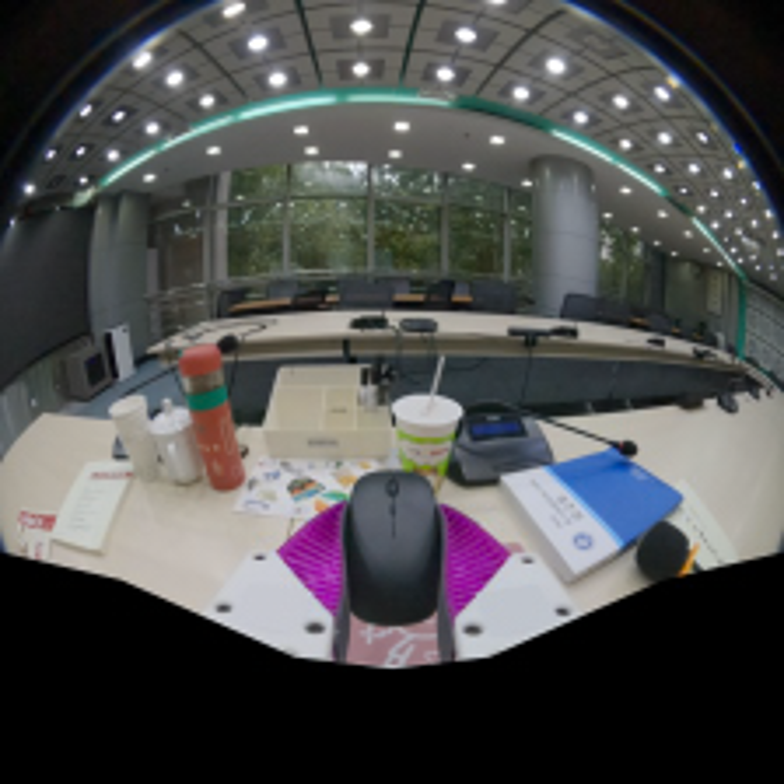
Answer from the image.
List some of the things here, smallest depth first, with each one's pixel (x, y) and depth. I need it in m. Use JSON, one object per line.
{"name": "blue and white book", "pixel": [589, 509], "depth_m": 0.341}
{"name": "red bottle", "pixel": [201, 369], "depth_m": 0.349}
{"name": "white lidded mug", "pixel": [173, 435], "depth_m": 0.368}
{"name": "white paper cup", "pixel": [425, 432], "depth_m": 0.372}
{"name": "black conference microphone", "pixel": [628, 449], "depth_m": 0.422}
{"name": "sticker sheet", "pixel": [299, 488], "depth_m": 0.440}
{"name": "black conference microphone", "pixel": [225, 344], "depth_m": 0.445}
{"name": "beige storage box", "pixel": [313, 411], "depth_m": 0.542}
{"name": "black conference microphone", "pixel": [530, 337], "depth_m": 1.571}

